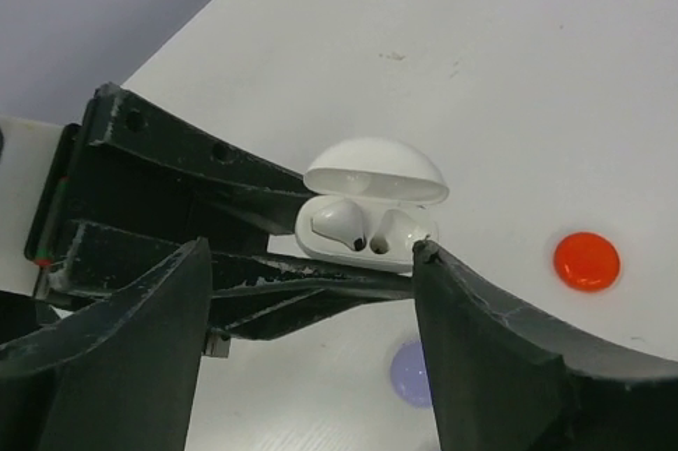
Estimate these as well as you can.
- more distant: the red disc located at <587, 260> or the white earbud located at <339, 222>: the red disc
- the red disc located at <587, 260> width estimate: 5 cm
